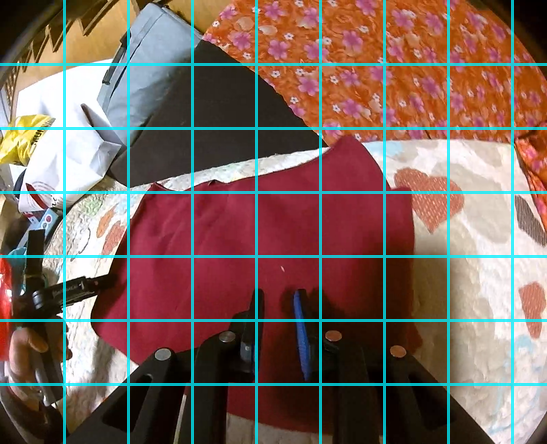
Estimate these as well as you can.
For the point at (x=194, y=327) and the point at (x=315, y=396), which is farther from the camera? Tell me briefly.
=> Probably the point at (x=194, y=327).
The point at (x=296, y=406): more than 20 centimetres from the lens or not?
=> no
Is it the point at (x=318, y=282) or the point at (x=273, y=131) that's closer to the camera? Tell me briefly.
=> The point at (x=318, y=282) is nearer.
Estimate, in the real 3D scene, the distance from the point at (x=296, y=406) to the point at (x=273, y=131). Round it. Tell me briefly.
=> It's about 37 centimetres.
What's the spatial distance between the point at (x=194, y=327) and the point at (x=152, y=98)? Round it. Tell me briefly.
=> The distance is about 48 centimetres.
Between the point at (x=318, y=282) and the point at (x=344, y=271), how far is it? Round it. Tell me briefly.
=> They're about 2 centimetres apart.
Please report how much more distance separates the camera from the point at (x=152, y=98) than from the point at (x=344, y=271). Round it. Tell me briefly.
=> Approximately 18 centimetres.
